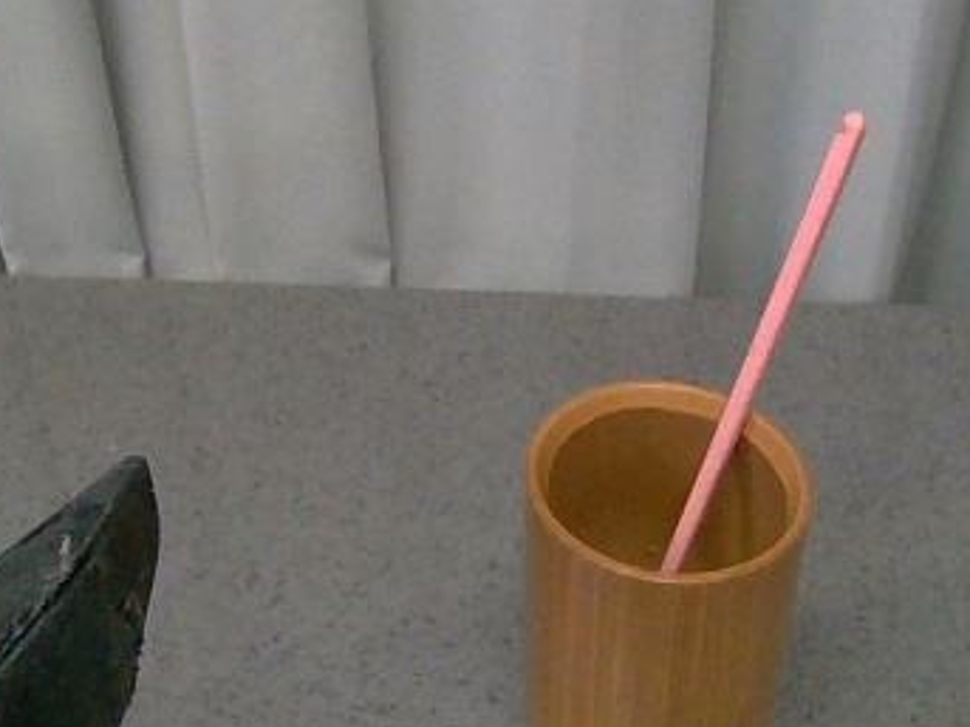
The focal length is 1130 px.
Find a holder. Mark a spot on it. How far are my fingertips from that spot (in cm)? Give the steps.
Where the fingertips would meet: at (592, 487), depth ~ 10.0 cm
Holder: at (665, 674), depth ~ 31.0 cm
Ahead = object depth - fingertip depth = 31.0 - 10.0 = 21.0 cm
Right of the fingertips ~ 3.7 cm
Down from the fingertips ~ 9.9 cm
Distance = sqrt(ahead**2 + right**2 + down**2) = sqrt(21.0**2 + 3.7**2 + 9.9**2) = 23.5 cm
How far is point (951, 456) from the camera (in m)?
0.52
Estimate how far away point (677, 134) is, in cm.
58.8
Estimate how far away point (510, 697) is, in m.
0.41
